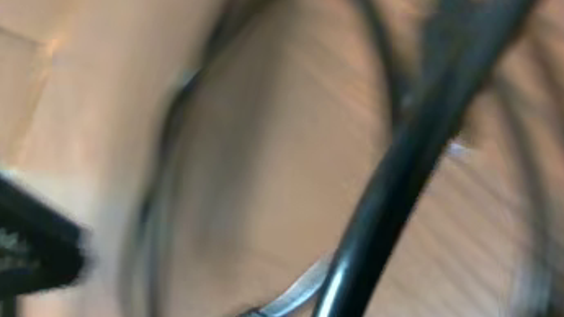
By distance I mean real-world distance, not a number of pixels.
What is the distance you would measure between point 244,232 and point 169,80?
14.6 cm

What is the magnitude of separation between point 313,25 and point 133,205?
0.164m

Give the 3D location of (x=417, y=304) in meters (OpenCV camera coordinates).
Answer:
(0.032, 0.035, 0.124)

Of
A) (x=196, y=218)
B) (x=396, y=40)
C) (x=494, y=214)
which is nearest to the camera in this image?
(x=494, y=214)

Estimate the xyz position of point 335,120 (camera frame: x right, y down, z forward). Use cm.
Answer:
(1.7, -1.2, 17.3)

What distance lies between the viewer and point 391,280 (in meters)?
0.133

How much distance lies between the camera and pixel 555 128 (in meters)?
0.110

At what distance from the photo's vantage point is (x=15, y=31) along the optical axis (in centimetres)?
76.6

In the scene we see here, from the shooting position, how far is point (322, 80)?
18.4 cm

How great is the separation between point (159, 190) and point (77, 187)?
18.3 cm

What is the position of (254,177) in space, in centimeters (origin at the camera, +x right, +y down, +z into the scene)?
(-1.1, 0.7, 20.3)

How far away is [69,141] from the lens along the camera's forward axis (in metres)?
0.503

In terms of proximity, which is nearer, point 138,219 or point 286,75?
point 286,75

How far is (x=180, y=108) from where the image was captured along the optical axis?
0.287 m

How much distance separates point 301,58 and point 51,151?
0.451 metres

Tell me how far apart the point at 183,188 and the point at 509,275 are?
0.174 m

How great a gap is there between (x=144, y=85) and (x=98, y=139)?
85 mm

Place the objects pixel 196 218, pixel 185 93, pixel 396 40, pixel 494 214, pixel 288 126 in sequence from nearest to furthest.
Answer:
pixel 494 214
pixel 396 40
pixel 288 126
pixel 196 218
pixel 185 93

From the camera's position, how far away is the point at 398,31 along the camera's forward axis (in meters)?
0.160

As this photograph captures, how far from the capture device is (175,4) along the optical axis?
34.6 centimetres

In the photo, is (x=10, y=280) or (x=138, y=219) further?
(x=138, y=219)

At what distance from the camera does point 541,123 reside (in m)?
0.112
